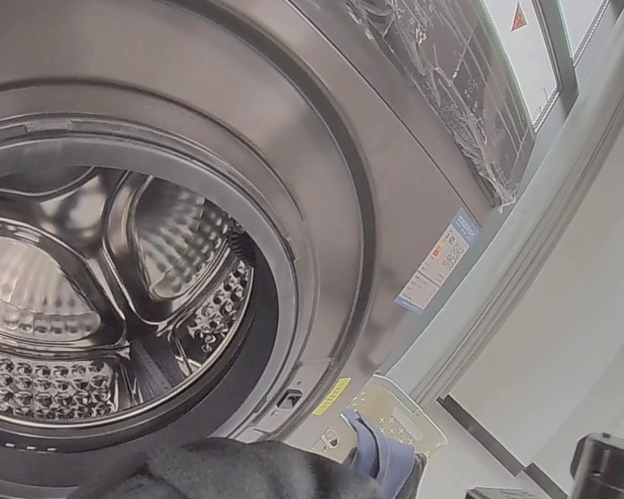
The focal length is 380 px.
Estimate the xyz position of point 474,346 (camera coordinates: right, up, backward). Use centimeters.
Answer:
(96.4, -56.3, -208.8)

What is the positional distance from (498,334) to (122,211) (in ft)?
7.714

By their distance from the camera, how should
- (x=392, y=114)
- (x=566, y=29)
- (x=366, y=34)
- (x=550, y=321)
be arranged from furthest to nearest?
(x=550, y=321) → (x=566, y=29) → (x=392, y=114) → (x=366, y=34)

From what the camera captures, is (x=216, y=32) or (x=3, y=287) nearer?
(x=216, y=32)

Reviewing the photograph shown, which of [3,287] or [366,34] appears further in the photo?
[3,287]

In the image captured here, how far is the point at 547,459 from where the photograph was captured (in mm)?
1930

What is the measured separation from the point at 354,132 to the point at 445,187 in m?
0.116

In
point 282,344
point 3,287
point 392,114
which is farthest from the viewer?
point 3,287

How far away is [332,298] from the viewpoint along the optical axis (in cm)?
31.2

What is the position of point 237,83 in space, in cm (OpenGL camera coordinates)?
(-3.8, 8.8, -18.8)

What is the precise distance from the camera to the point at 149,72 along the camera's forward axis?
0.534ft

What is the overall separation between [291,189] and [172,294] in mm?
412

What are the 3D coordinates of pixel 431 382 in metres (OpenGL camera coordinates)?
(0.666, -0.729, -1.970)

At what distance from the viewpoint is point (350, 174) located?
0.830 ft

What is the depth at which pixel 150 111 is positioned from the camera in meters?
0.172

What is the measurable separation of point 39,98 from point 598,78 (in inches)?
99.47

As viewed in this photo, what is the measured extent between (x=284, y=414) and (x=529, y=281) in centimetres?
220.8

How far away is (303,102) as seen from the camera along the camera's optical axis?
0.691 ft

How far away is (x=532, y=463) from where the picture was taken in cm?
197.7

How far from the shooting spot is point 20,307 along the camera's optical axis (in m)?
0.427

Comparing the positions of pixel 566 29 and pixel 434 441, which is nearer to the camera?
pixel 434 441

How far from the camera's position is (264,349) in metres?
0.307

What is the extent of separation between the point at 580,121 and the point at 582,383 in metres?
1.473
